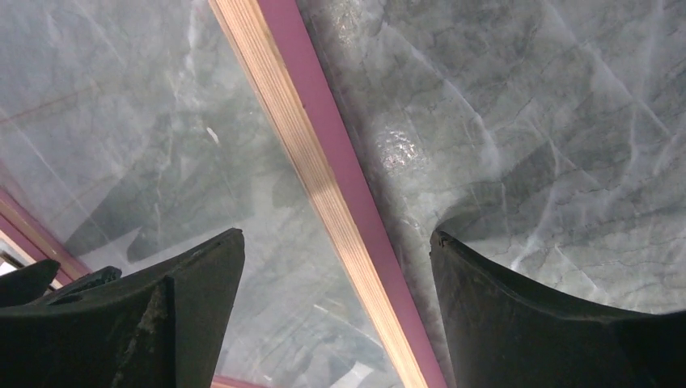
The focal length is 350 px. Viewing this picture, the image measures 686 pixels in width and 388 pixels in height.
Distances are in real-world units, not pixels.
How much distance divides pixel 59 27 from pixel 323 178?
139mm

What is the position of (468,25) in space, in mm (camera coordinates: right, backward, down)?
(34, -99, -47)

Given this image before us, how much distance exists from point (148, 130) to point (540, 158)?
175 millimetres

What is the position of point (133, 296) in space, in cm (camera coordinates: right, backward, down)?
(-4.7, -7.6, 2.3)

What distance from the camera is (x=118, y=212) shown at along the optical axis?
237mm

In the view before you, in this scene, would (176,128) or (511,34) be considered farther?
(176,128)

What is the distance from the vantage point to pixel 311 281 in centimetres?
20.4

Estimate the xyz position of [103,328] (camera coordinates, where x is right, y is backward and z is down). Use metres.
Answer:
(-0.046, -0.065, 0.026)

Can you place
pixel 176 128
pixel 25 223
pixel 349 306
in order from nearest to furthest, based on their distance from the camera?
1. pixel 176 128
2. pixel 349 306
3. pixel 25 223

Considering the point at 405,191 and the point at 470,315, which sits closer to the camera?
the point at 470,315

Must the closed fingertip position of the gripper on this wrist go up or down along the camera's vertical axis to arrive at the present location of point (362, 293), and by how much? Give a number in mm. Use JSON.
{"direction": "down", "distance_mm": 27}

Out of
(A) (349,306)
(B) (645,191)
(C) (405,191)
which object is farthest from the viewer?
(A) (349,306)

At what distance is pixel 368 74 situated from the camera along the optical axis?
118 millimetres

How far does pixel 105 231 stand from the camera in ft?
0.858

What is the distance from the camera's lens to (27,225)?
1.009ft

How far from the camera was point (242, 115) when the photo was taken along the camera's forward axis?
0.486 feet

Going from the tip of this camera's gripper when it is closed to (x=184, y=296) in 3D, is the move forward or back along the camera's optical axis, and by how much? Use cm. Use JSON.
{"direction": "back", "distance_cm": 5.3}

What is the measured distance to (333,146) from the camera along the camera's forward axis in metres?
0.126

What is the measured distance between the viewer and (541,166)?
116 millimetres

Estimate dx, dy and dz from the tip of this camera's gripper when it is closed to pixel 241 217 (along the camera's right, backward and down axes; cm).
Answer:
(-5.3, -4.2, -0.5)

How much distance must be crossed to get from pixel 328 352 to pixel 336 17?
0.729ft

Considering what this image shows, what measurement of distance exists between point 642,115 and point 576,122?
16mm

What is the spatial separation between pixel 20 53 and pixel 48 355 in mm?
191

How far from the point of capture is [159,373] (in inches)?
3.33

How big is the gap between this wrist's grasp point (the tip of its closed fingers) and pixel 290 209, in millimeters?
34

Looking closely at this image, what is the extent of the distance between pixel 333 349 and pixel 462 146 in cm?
18.5

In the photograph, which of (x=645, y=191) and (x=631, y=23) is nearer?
(x=631, y=23)
